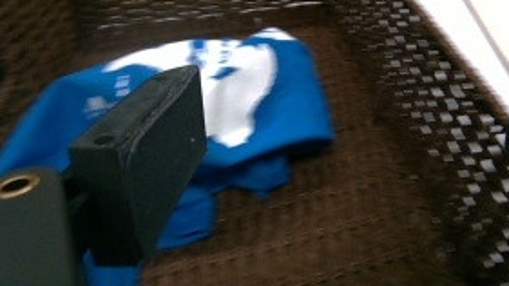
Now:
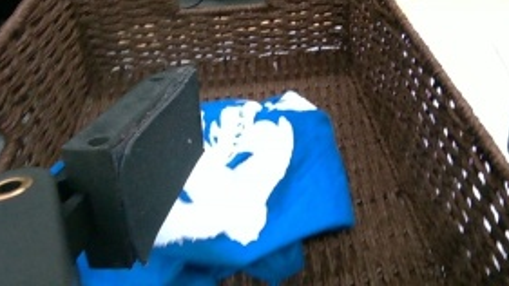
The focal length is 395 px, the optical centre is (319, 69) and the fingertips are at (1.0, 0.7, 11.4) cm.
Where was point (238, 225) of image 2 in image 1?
[225, 131]
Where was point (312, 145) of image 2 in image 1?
[293, 71]
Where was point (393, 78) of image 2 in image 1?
[372, 20]
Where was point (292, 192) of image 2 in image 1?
[276, 108]
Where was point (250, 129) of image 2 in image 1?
[235, 53]
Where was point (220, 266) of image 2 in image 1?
[209, 171]
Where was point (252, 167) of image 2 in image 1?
[238, 80]
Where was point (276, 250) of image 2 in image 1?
[261, 154]
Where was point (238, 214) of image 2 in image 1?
[225, 121]
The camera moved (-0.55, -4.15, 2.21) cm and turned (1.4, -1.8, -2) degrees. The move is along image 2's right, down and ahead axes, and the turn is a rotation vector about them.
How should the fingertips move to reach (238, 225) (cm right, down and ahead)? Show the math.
In image 1: (225, 131)
Lens distortion: small
Corrected for the turn = (225, 131) rotated by (-1.4, 1.8, 2) degrees = (235, 137)
Disparity in y = 137 - 225 = -88 px
Pixels from centre = 137 - 69 = 68 px
Depth = (focal length · move down - pixels from centre · move ahead) / disparity = (395 · (-4.15) - 68 · 2.21) / (-88) = (-1639.25 - 150.28) / (-88) = -1789.53 / (-88) = 20.3 cm
Right of the camera = (x - centre x) · depth / focal length = (238 - 319) · 20.3 / 395 = -4.2 cm
Down from the camera = (y - centre y) · depth / focal length = (225 - 69) · 20.3 / 395 = 8.0 cm
From the fingertips = (right, down, depth) - fingertips = (-4.2, 8.0, 20.3) - (1.0, 0.7, 11.4) = (-5.2, 7.3, 8.9) cm
If I closed now, would that point be between the fingertips? no
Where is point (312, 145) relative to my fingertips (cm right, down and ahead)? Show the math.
In image 1: (293, 71)
Lens distortion: small
Corrected for the turn = (293, 71) rotated by (-1.4, 1.8, 2) degrees = (305, 80)
Disparity in y = 80 - 145 = -65 px
Pixels from centre = 80 - 69 = 11 px
Depth = (focal length · move down - pixels from centre · move ahead) / disparity = (395 · (-4.15) - 11 · 2.21) / (-65) = (-1639.25 - 24.31) / (-65) = -1663.56 / (-65) = 25.6 cm
Right of the camera = (x - centre x) · depth / focal length = (312 - 319) · 25.6 / 395 = -0.5 cm
Down from the camera = (y - centre y) · depth / focal length = (145 - 69) · 25.6 / 395 = 4.9 cm
From the fingertips = (right, down, depth) - fingertips = (-0.5, 4.9, 25.6) - (1.0, 0.7, 11.4) = (-1.5, 4.2, 14.2) cm
If I closed now, would that point be between the fingertips? no
